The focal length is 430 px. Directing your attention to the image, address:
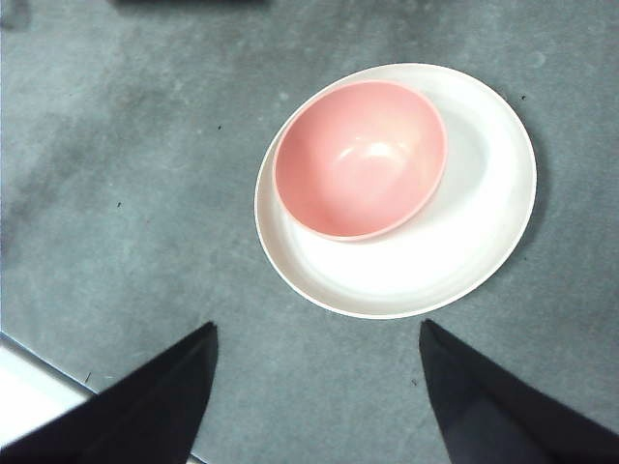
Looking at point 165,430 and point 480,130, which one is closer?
point 165,430

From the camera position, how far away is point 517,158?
0.970ft

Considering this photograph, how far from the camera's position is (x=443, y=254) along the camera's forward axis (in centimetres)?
30.1

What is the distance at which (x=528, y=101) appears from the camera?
1.068 ft

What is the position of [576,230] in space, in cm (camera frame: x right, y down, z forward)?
(16.9, 0.0, 28.5)

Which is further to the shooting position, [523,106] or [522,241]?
[523,106]

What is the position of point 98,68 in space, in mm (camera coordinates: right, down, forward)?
(-248, -184, 495)

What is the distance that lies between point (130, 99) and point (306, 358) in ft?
1.09

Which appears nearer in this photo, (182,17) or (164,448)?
(164,448)

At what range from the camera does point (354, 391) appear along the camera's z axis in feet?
0.96

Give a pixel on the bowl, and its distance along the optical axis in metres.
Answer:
(360,159), 0.353 metres

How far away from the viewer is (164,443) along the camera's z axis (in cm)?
9.0

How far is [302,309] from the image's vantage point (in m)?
0.33

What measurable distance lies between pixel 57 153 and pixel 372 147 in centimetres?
34.2

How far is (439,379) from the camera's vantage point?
0.344 ft

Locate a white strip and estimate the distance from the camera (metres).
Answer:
[29, 396], 0.370 metres

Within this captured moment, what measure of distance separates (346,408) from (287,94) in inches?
10.63

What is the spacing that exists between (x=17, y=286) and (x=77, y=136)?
164mm

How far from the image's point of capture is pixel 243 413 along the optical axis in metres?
0.31
